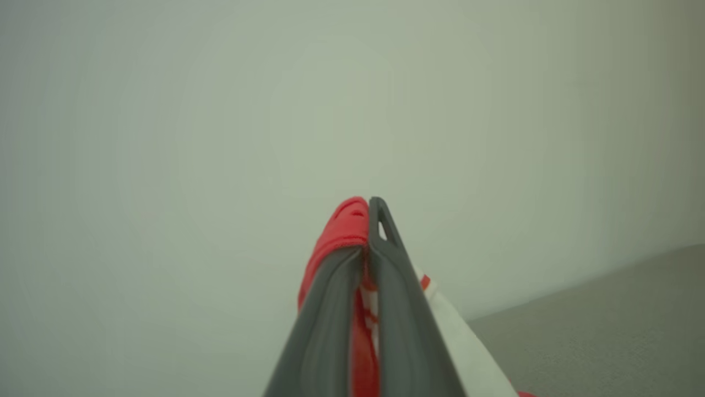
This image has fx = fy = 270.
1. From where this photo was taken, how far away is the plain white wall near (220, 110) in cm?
46.6 centimeters, roughly.
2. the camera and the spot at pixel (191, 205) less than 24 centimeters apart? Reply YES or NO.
NO.
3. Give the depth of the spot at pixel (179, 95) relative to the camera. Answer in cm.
Roughly 45.1 centimeters from the viewpoint.
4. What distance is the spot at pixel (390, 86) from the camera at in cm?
It's 49.8 centimeters away.
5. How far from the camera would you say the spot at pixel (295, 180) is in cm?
Roughly 50.1 centimeters.
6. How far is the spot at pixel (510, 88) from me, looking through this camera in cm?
Around 52.2 centimeters.
